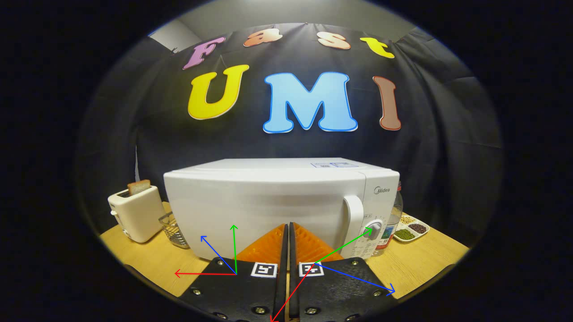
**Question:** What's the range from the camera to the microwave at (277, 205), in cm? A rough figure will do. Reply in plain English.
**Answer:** Relative to the camera, the microwave at (277, 205) sits at a depth of 18 centimetres.

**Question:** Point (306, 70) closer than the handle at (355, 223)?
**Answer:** No

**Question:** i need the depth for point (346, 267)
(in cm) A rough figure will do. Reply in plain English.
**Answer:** The estimated depth of point (346, 267) from the camera is 6 centimetres.

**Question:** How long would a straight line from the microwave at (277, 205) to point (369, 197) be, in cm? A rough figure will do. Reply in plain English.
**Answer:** The Euclidean distance from the microwave at (277, 205) to point (369, 197) measures 13 centimetres.

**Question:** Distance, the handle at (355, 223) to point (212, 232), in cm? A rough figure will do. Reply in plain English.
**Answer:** The distance of the handle at (355, 223) from point (212, 232) is about 22 centimetres.

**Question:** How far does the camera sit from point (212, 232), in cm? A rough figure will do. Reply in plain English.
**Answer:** The depth at point (212, 232) is 19 centimetres.

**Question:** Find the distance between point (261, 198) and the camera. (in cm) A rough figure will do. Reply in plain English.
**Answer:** The z-distance from the camera to point (261, 198) is 18 centimetres.

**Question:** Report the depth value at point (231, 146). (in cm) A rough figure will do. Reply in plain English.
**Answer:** The distance between the lens and point (231, 146) is 54 centimetres.

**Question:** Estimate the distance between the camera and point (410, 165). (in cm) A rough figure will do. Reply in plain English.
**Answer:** The distance from the camera to point (410, 165) is 52 centimetres.

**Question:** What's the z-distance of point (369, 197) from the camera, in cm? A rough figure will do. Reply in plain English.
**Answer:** Point (369, 197) appears at a camera distance of 19 centimetres.

